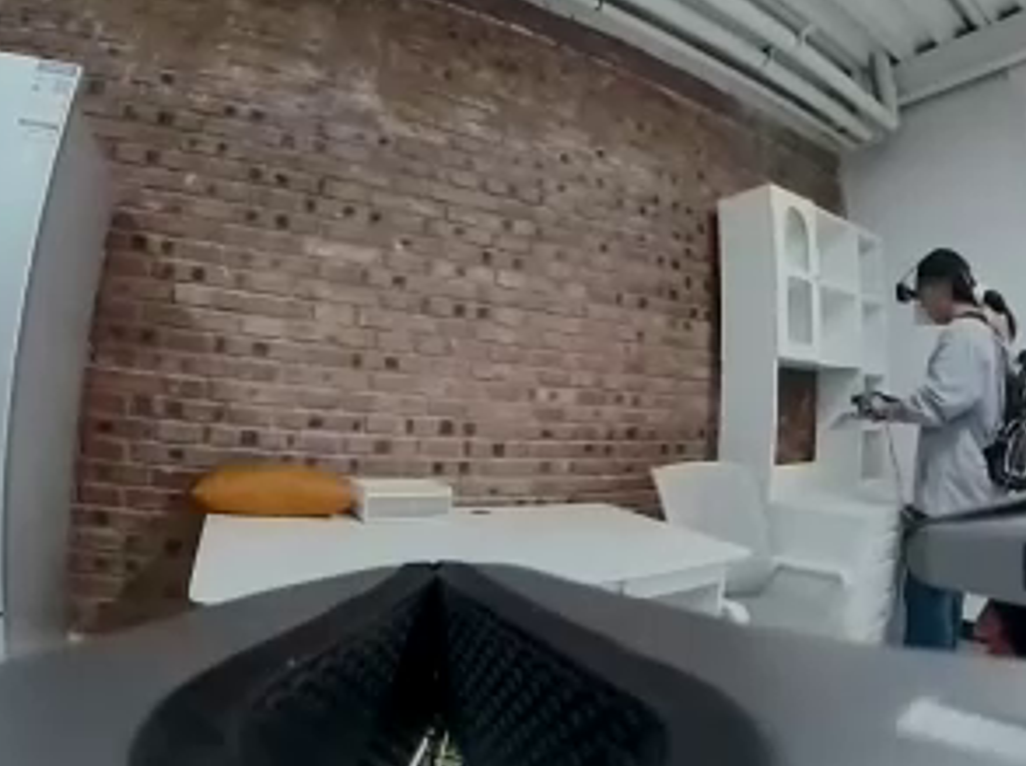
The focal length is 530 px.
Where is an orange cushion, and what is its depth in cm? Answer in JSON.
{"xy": [257, 487], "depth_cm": 115.7}
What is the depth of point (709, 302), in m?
2.092
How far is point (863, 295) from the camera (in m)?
2.131
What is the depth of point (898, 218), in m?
2.482
